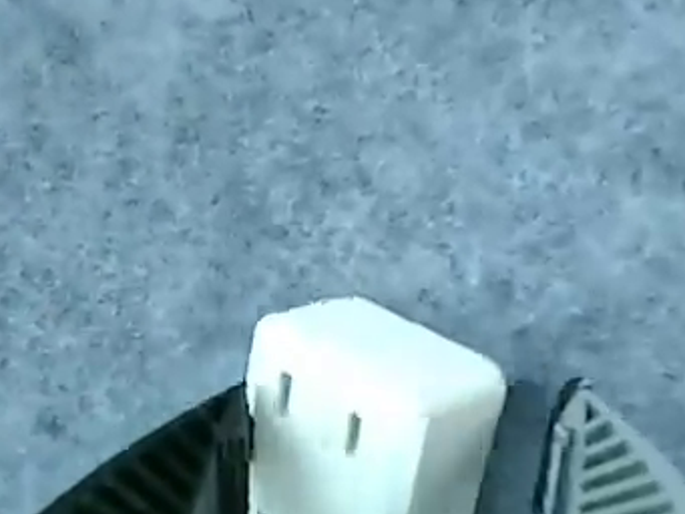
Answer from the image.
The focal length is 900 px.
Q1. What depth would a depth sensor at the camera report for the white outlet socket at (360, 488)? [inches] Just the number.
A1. 4.5

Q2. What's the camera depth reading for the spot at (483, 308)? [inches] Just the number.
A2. 4.9

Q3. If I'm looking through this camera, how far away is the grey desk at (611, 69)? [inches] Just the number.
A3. 4.5

